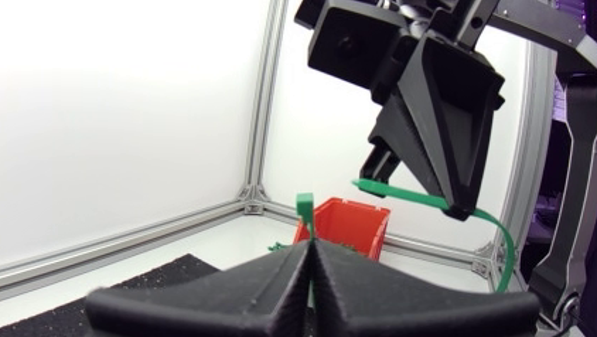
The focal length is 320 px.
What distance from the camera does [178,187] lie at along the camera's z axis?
71.6 cm

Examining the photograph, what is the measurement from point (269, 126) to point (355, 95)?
272 mm

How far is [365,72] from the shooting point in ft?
0.605

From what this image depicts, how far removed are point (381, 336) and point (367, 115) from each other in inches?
31.90

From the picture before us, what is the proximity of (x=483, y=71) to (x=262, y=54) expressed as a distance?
826mm

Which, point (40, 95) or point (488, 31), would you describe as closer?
point (40, 95)

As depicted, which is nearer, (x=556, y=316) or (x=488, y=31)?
(x=556, y=316)

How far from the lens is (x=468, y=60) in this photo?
5.16 inches

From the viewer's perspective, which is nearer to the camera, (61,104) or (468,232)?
(61,104)

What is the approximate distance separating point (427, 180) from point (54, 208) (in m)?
0.568

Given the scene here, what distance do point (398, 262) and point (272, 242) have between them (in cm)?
30.5

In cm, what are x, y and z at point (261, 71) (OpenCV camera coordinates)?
(-10.9, -27.9, 89.1)

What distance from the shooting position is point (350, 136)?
83.6 centimetres

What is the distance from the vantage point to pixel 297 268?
77mm

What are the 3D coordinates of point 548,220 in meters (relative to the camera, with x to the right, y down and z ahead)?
(1.153, 0.250, 1.145)

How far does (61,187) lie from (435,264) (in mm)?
819

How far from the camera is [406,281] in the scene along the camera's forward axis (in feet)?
0.188

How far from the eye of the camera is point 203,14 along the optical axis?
0.650 meters

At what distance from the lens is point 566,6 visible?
1657 mm

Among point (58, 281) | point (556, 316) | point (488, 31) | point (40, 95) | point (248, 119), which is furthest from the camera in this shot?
point (248, 119)

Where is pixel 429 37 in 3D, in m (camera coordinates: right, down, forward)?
(0.059, -0.060, 0.129)

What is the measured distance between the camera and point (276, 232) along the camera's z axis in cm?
81.7

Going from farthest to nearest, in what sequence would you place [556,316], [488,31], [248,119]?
[248,119] → [488,31] → [556,316]
